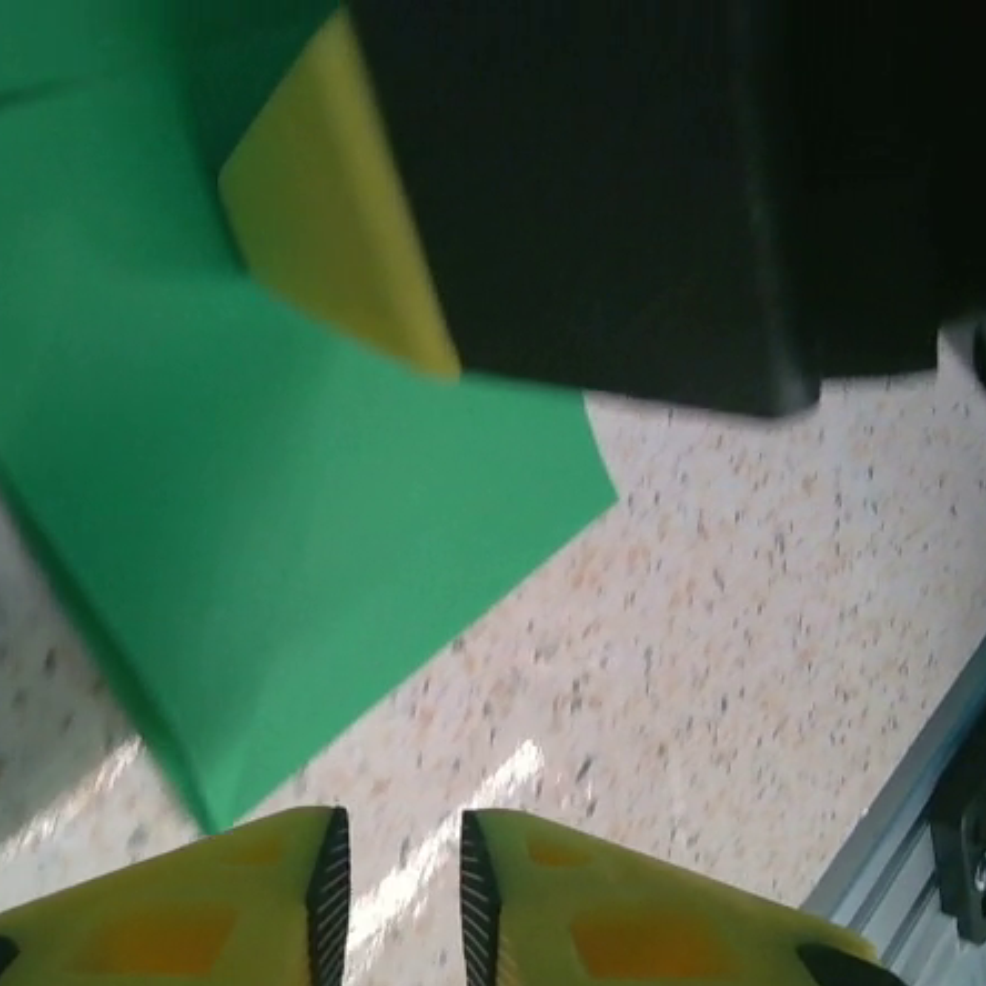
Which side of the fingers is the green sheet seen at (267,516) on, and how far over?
left: 1.9 centimeters
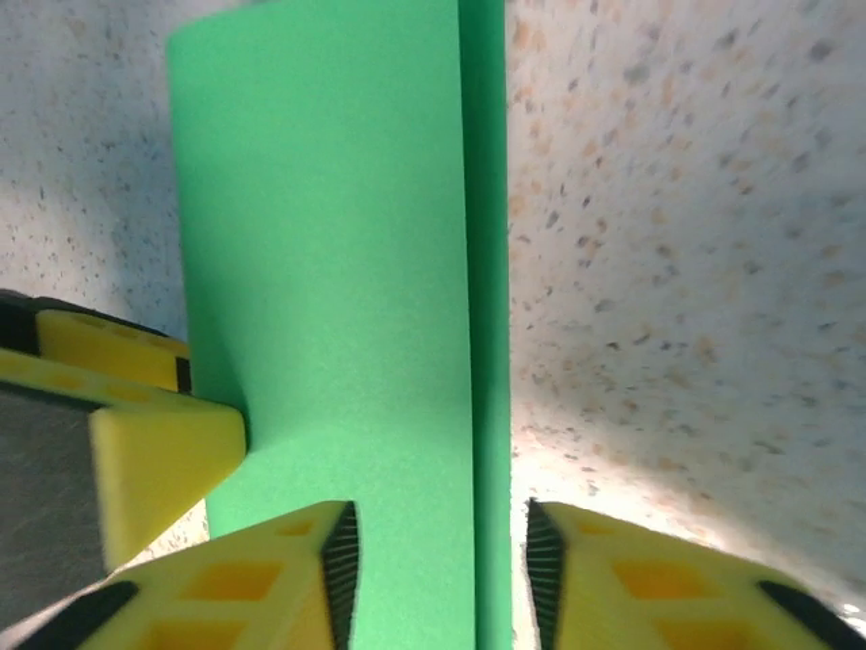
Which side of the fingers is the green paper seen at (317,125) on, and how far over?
left: 2.8 centimeters
